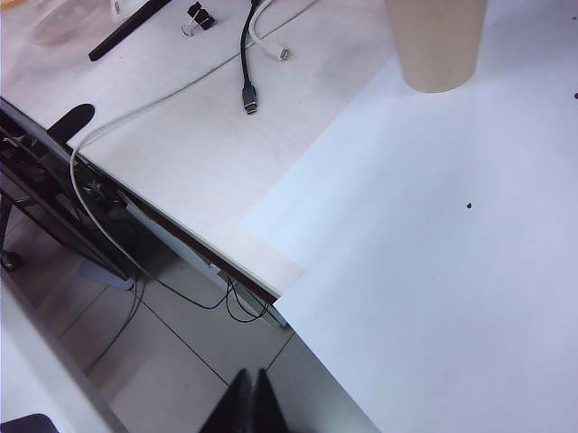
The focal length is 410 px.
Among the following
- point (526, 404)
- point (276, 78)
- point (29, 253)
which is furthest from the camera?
point (29, 253)

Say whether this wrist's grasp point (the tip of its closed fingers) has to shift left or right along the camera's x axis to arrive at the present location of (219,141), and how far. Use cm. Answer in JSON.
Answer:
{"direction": "left", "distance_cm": 5.5}

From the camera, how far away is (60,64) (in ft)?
1.731

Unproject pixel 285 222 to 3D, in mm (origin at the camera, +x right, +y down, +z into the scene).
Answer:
(-6, 5, 282)

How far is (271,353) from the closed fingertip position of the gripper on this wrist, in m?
0.983

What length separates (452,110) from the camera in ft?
0.959

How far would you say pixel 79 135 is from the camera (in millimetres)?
423

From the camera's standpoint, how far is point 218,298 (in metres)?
1.167

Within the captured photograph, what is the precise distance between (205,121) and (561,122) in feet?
0.899

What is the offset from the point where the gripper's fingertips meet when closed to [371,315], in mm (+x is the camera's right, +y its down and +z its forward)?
(52, 19, 133)

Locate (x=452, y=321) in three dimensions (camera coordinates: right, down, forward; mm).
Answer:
(83, 55, 215)

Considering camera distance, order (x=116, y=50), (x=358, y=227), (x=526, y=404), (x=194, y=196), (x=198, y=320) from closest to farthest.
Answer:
(x=526, y=404) → (x=358, y=227) → (x=194, y=196) → (x=116, y=50) → (x=198, y=320)

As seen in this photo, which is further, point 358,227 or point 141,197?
point 141,197

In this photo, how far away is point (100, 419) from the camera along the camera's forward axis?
254 mm

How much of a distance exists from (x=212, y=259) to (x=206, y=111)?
0.492 feet

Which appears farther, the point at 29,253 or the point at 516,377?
the point at 29,253

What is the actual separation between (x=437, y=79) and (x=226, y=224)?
18.4 cm

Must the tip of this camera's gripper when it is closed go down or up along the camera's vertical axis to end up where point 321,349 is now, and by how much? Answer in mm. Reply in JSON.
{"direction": "down", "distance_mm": 37}

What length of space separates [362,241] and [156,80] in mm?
304

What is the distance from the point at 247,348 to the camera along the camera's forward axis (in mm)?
1055

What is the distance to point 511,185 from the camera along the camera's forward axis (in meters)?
0.247

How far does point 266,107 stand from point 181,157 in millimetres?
86

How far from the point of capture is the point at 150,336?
1.166 metres

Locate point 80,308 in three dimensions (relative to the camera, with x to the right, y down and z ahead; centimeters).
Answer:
(-67.6, 29.5, 130.8)

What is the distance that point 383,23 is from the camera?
37.2 centimetres

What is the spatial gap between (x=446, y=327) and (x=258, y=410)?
6.31 inches

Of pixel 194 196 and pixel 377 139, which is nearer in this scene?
pixel 377 139
